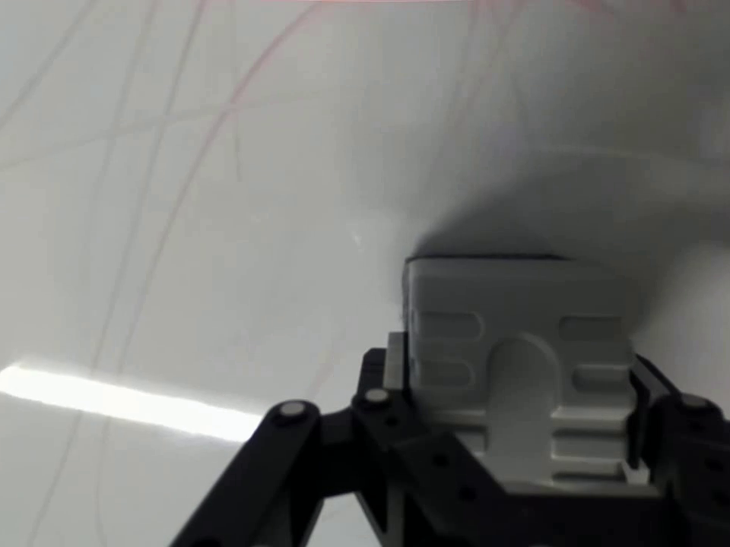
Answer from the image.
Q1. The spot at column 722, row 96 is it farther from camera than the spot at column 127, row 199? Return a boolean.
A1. false

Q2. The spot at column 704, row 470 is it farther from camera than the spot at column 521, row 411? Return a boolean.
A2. false

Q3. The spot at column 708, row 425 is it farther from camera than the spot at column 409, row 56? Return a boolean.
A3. false

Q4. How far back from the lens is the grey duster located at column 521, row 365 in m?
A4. 0.125 m

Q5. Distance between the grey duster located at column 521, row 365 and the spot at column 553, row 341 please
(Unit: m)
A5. 0.010 m

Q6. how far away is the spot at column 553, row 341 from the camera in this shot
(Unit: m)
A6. 0.125 m

